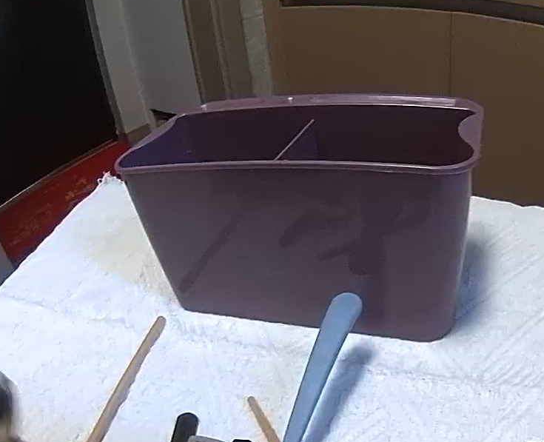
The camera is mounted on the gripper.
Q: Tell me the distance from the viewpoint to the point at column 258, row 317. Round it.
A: about 27 centimeters
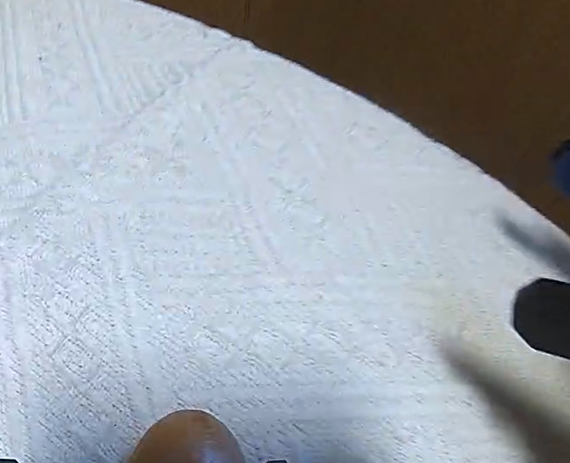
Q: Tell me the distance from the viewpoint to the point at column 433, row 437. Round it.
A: about 14 centimeters
